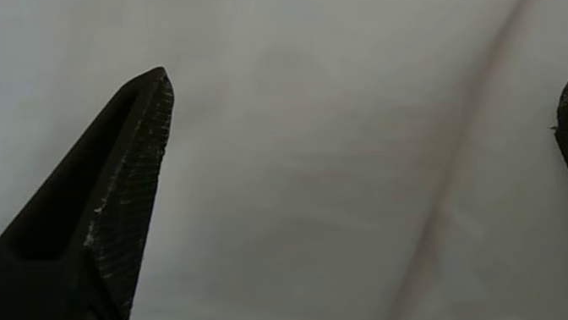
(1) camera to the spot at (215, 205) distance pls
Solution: 6.1in.
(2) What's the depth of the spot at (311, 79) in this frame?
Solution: 5.6in.
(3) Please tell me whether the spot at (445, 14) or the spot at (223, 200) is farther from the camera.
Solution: The spot at (223, 200).
